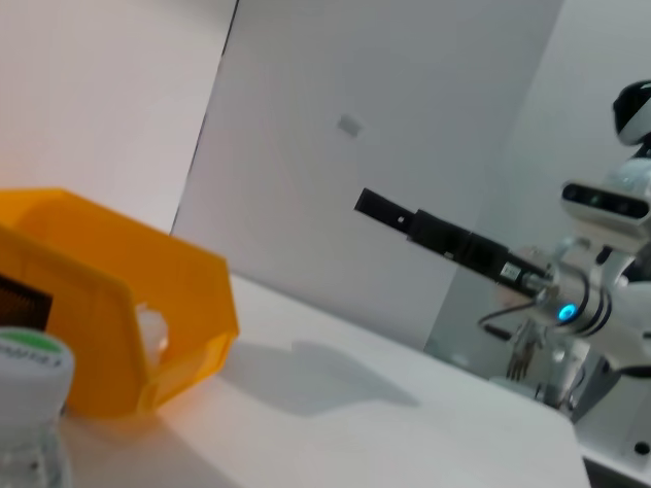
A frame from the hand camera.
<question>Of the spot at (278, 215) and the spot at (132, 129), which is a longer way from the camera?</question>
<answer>the spot at (278, 215)</answer>
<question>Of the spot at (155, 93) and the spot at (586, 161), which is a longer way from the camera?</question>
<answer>the spot at (586, 161)</answer>
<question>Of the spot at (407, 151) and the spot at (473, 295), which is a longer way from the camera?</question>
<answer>the spot at (473, 295)</answer>
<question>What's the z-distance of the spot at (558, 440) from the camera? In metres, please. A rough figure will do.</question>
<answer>0.72 m</answer>
